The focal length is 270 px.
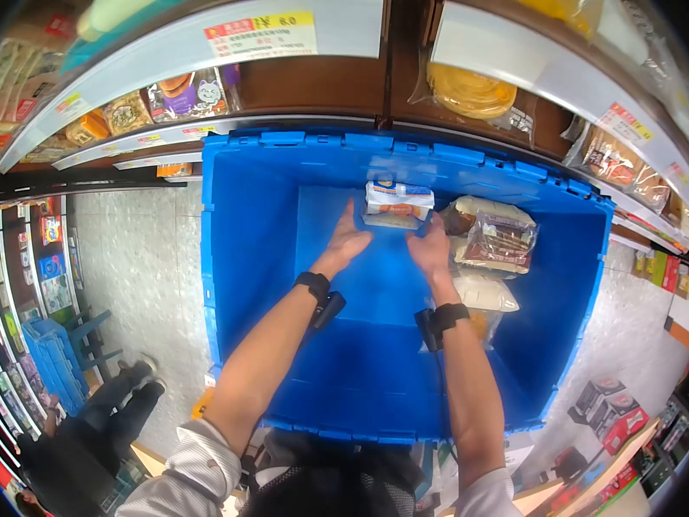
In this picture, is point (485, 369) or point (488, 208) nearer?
point (485, 369)

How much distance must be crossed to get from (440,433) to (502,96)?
48.5 cm

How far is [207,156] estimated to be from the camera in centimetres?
27.5

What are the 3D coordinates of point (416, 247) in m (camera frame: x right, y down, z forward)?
(0.116, -0.018, 0.417)

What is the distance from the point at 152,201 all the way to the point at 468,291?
1.482 metres

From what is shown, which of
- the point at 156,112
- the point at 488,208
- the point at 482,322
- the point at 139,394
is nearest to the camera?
the point at 156,112

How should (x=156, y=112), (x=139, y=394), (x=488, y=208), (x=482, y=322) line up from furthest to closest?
(x=139, y=394) → (x=482, y=322) → (x=488, y=208) → (x=156, y=112)

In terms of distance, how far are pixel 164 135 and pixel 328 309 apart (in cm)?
39.9

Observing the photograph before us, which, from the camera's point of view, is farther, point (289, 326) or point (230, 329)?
point (230, 329)

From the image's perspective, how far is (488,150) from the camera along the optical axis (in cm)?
25.9

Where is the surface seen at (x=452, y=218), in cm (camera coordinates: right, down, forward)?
(22.1, -8.3, 50.5)

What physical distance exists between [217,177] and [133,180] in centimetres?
96.9

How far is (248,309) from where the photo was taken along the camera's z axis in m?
0.412

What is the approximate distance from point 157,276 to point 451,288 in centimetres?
147.8

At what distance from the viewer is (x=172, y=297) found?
4.037ft

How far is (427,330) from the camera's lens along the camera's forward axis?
1.266 ft

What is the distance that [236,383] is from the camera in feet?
0.823

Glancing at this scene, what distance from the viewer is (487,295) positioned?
0.479 m

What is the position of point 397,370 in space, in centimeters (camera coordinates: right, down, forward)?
(10.7, 22.6, 49.4)

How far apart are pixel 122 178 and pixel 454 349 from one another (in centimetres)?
127.5

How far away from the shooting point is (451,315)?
34.0 centimetres

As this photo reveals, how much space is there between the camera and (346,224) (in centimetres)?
43.7
